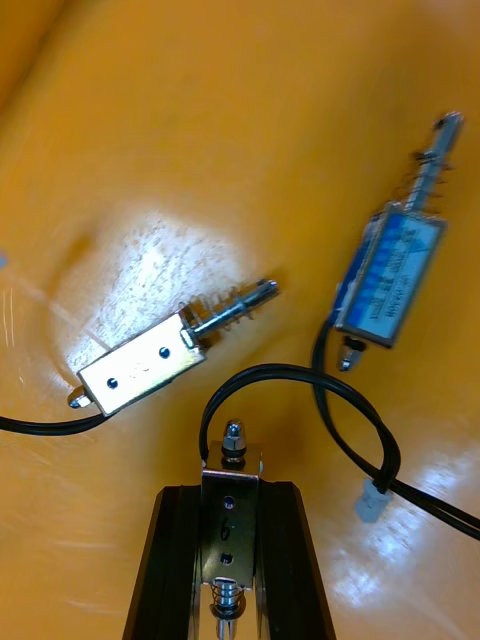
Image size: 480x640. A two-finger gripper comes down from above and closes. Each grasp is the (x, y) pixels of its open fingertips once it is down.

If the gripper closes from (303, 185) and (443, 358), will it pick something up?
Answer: Yes

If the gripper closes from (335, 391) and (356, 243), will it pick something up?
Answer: No

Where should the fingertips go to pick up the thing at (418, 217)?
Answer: [[281, 268], [406, 370]]

